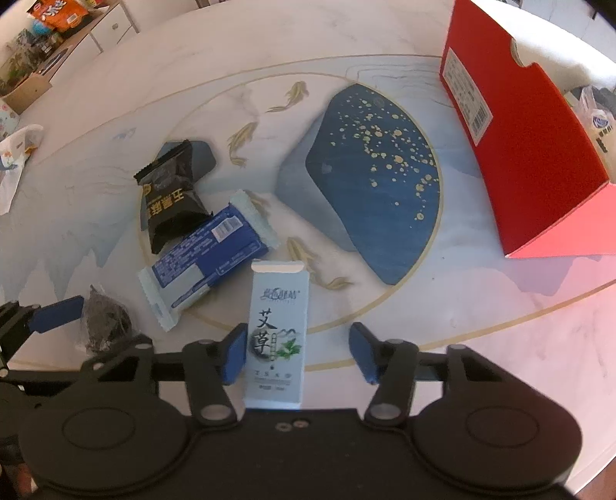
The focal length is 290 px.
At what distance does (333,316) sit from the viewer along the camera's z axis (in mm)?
156

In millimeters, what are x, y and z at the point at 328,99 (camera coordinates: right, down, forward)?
(15, -137, 206)

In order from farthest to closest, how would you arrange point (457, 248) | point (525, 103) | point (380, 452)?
point (457, 248) → point (525, 103) → point (380, 452)

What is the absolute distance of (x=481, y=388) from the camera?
0.197 feet

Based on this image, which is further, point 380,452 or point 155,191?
point 155,191

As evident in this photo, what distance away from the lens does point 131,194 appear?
0.198 m

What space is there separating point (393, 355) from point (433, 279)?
85 millimetres

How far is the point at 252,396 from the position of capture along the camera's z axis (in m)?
0.117

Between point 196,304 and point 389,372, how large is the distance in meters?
0.128

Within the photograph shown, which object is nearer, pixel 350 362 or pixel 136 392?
pixel 136 392

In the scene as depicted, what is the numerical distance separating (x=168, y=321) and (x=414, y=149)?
0.199 meters

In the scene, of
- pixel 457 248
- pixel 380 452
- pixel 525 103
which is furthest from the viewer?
pixel 457 248

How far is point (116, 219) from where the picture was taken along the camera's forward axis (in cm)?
19.3

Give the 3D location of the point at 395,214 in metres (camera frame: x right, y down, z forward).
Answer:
(0.053, -0.032, 0.169)

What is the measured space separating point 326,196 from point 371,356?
0.112 metres

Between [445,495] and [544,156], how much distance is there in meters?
0.149

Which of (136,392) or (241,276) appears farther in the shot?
(241,276)

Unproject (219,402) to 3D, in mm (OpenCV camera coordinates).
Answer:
(-22, 32, 61)

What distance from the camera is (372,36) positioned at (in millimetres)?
239

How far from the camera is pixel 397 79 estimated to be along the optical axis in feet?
0.687

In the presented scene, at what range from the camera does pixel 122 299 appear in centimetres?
17.3

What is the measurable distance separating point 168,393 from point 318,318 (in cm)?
10.4

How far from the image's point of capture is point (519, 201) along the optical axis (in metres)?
0.130
